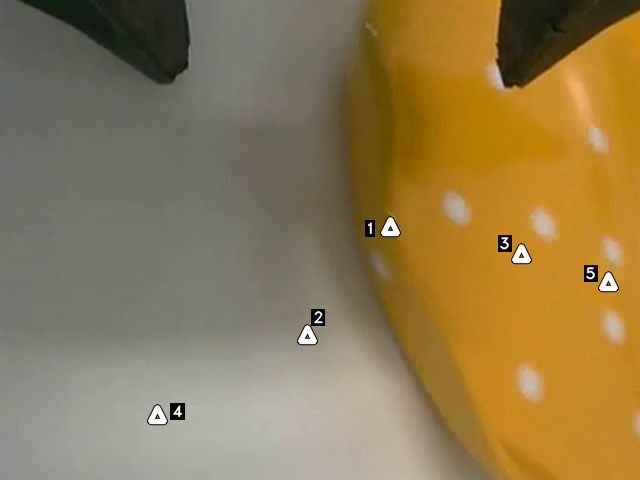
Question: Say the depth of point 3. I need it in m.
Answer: 0.177 m.

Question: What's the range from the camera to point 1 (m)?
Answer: 0.154 m.

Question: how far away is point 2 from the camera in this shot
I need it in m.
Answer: 0.155 m.

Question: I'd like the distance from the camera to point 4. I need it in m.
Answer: 0.133 m.

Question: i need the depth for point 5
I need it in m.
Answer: 0.197 m.

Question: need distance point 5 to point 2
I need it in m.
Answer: 0.090 m.

